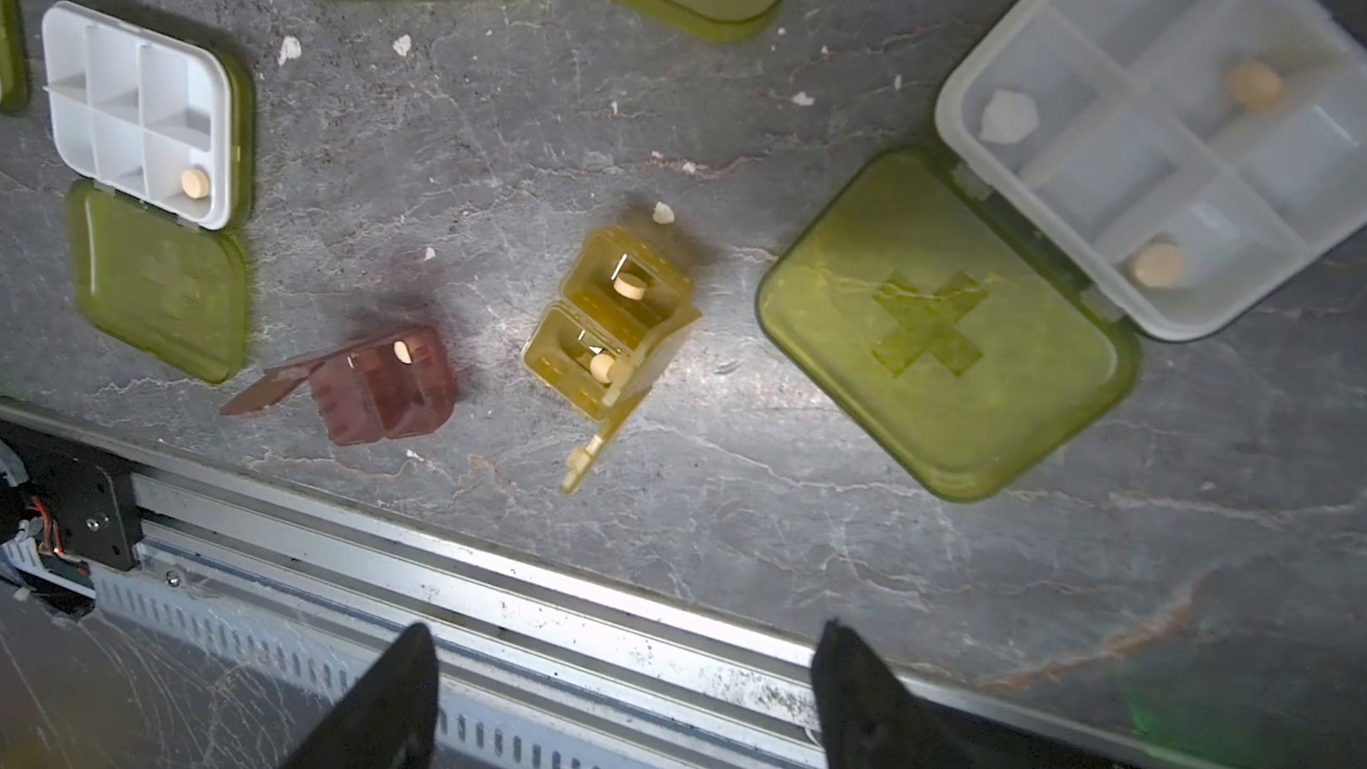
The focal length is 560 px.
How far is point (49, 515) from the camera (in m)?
0.342
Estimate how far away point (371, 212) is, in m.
0.235
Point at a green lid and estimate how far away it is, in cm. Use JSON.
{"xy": [920, 304], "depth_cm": 18.4}
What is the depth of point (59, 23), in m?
0.232
